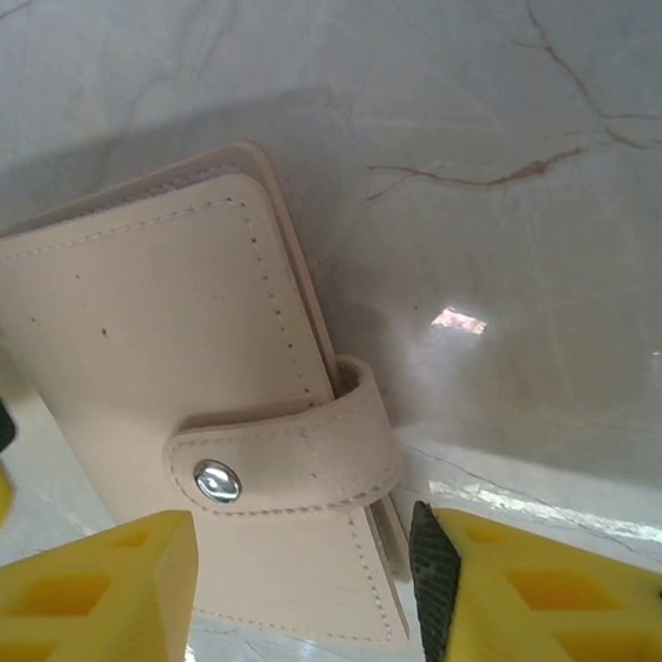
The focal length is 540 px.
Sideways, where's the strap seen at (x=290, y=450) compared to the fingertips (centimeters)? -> 0.3 left
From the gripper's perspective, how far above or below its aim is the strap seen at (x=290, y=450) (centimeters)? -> 1.3 up
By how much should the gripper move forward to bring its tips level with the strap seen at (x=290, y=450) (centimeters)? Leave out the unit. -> 0.7
